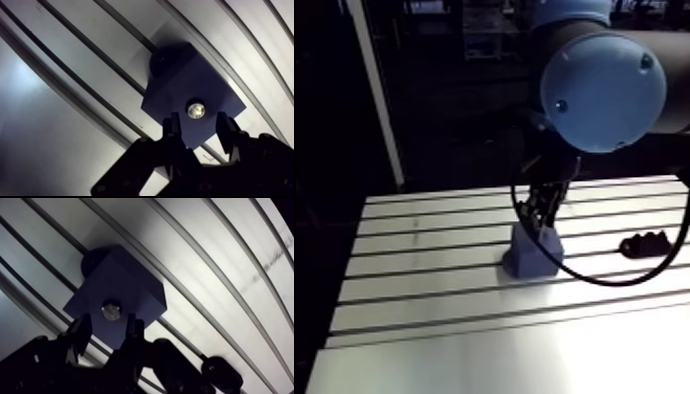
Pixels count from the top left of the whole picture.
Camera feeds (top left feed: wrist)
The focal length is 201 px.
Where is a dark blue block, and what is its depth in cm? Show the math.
Position in the image: (172, 83)
Edge pixels: (155, 121), (213, 68)
Span in pixels = √((213 - 155)² + (121 - 68)²) = 79 px
Real span ≈ 7.3 cm
Depth = focal length × real span / span in pixels = 201 × 7.3 / 79 = 18.6 cm
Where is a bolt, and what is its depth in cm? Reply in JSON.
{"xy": [196, 110], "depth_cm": 18.4}
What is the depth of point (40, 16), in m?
0.217
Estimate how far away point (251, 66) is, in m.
0.240
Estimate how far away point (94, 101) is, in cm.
26.8
